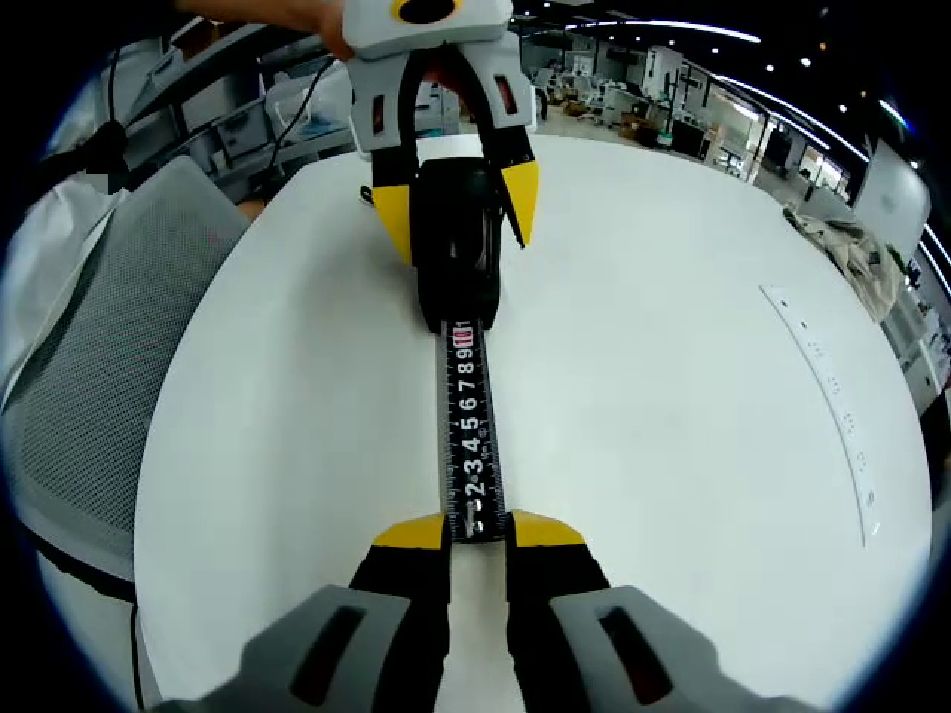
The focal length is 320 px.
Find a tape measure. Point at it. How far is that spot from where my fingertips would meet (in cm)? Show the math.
Where the fingertips would meet: pixel (490, 510), depth ≈ 12.5 cm
Tape measure: pixel (473, 474), depth ≈ 12.4 cm
Forward = object depth - fingertip depth = 12.4 - 12.5 = -0.1 cm
Right of the fingertips ≈ -0.7 cm
Down from the fingertips ≈ -1.8 cm
Straight-line distance = √(forward² + right² + down²) = √((-0.1)² + (-0.7)² + (-1.8)²) = 1.9 cm
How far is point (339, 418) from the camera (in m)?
0.152
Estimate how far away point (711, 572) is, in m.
0.100
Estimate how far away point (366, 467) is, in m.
0.138
